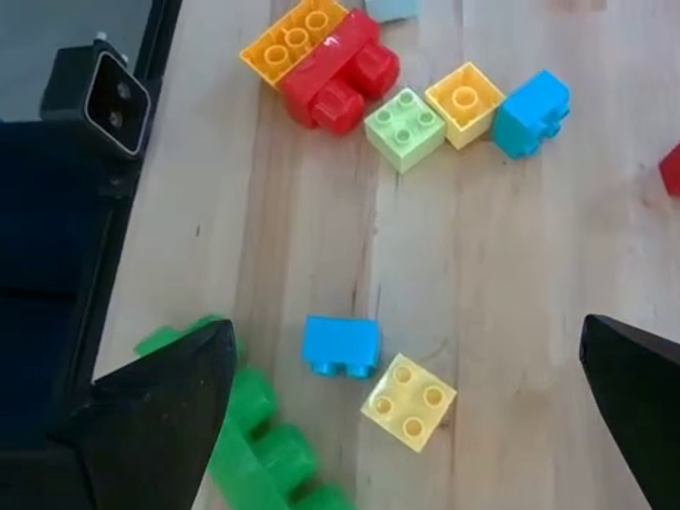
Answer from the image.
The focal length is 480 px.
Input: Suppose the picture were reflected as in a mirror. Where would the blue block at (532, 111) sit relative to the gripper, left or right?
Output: left
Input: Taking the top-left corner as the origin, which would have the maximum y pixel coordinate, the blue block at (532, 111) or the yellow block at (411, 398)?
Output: the yellow block
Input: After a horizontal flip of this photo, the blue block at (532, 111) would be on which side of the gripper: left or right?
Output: left
